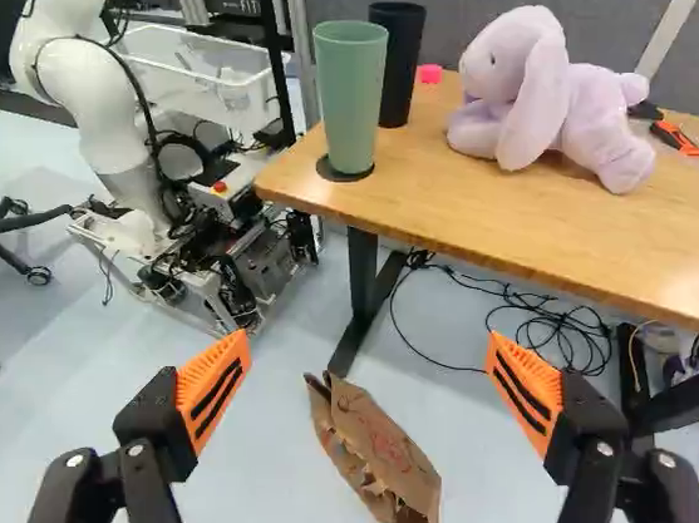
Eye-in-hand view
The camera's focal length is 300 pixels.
How wide is the green cup at (349,47) where the fingers would close on it in millimetres?
Probably around 75 mm.
Which is nearer to us in this shot, the brown paper bag or the pale pink plush rabbit?
The nearer one is the pale pink plush rabbit.
What's the camera's distance to the black cup at (402,18) in millimetres?
I'd estimate 409 mm.
